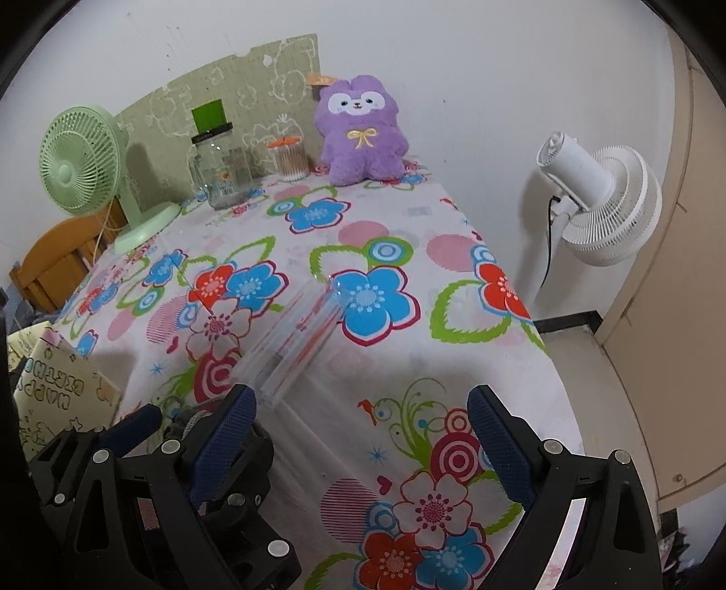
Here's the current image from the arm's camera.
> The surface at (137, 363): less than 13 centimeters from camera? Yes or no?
no
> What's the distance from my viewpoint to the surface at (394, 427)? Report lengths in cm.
That's 14.8 centimeters.
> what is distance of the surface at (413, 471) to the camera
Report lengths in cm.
Estimated at 12.9 centimeters.
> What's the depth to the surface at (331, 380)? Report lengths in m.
About 0.175 meters from the camera.
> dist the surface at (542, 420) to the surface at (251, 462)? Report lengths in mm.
Roughly 162 millimeters.
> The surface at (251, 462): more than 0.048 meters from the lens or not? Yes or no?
yes
